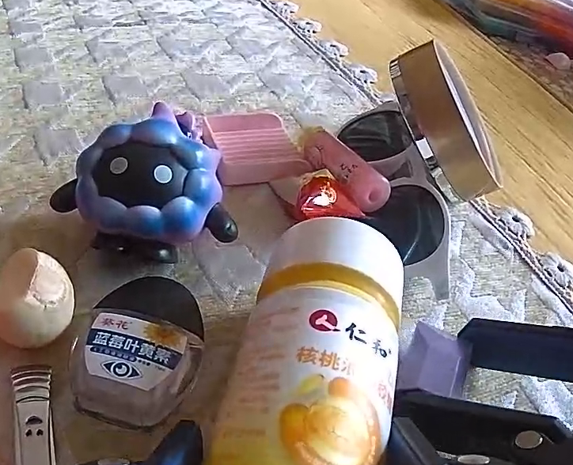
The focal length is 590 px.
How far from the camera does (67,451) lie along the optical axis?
152 mm

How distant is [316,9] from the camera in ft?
1.417

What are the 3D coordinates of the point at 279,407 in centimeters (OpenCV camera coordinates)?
(-0.2, 3.9, 12.9)

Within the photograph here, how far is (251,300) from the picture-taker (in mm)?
208

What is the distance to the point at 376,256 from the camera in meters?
0.174

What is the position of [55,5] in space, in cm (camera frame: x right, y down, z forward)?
(-15.6, -15.8, 36.4)

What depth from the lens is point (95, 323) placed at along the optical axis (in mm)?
170

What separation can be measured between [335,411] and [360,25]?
361mm

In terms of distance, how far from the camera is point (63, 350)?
176 millimetres

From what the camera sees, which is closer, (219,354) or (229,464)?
(229,464)

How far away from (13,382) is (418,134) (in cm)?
18.0

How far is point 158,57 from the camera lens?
32.9cm

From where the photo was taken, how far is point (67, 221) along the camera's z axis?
220 millimetres

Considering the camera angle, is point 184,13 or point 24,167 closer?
point 24,167

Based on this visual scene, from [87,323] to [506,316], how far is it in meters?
0.160

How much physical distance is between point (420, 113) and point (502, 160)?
4.37 inches

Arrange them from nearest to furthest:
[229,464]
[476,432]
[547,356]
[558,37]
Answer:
[229,464]
[476,432]
[547,356]
[558,37]

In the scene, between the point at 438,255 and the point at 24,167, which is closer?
the point at 438,255

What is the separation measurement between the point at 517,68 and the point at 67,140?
0.351m

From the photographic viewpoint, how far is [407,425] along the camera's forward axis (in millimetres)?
132

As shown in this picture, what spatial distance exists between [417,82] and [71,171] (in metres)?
0.150

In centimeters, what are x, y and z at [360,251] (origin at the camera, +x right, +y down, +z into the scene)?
(2.2, 0.6, 17.3)

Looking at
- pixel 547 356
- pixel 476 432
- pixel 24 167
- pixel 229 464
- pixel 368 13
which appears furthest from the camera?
pixel 368 13
